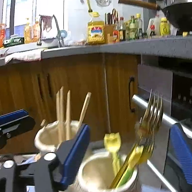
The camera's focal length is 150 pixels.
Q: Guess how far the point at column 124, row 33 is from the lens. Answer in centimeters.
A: approximately 111.1 centimeters
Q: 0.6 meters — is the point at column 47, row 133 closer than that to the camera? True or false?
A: true
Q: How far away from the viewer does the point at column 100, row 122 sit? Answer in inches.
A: approximately 43.0 inches
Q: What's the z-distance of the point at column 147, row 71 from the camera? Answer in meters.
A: approximately 0.457 meters
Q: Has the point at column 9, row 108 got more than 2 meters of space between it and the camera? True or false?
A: false
